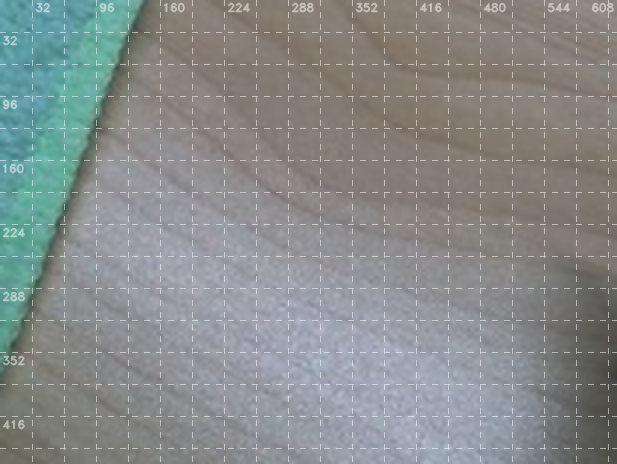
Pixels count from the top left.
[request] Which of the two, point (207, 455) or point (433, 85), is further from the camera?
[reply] Point (433, 85)
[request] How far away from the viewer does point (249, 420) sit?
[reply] 0.097 m
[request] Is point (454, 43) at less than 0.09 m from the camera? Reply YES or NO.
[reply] NO
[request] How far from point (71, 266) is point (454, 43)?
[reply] 0.069 m
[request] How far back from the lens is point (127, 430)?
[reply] 0.095 m
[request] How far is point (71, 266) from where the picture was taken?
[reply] 0.102 m
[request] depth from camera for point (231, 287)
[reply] 0.104 m
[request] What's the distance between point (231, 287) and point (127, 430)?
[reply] 0.023 m
